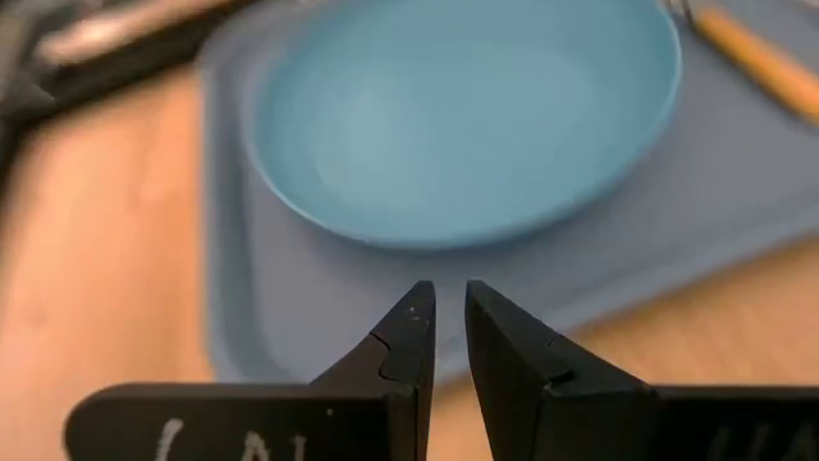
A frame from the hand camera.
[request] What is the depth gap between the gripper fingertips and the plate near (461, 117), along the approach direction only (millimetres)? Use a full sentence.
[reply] Along the gripper's pointing direction, the plate near (461, 117) lies ahead of the fingertips by 178 millimetres.
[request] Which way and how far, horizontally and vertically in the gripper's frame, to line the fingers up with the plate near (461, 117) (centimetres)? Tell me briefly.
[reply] Go 2.0 centimetres to the right and 3.6 centimetres up.
